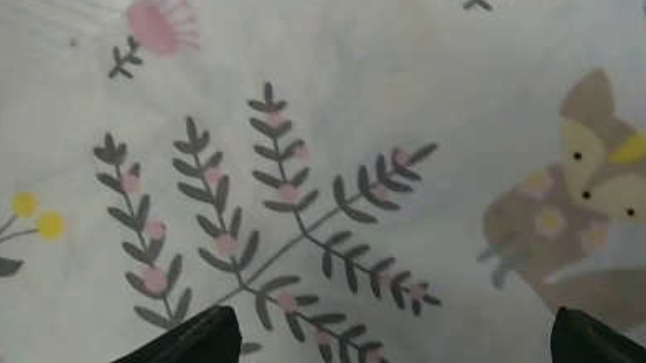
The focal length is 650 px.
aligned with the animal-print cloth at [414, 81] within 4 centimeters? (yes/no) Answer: Yes.
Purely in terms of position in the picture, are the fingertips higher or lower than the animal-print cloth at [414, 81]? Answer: Lower.
